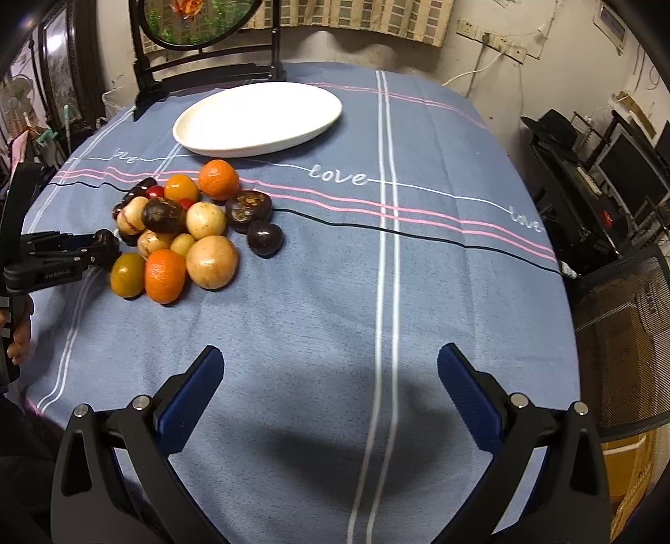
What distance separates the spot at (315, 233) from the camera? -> 23.3 cm
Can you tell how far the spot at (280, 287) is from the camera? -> 20.1 cm
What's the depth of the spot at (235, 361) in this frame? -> 16.8 cm
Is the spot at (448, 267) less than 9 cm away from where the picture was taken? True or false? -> false
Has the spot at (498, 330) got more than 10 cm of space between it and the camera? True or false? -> true
